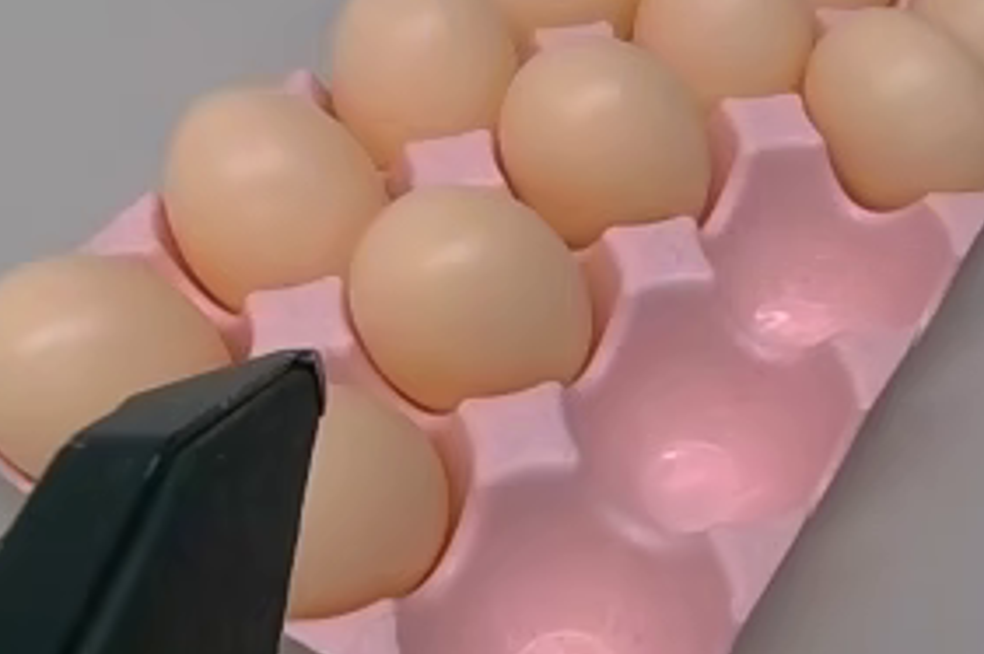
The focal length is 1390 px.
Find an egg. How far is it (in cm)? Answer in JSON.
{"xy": [915, 124], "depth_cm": 26.3}
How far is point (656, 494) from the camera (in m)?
0.23
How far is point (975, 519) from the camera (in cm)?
24.4
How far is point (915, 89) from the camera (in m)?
0.27
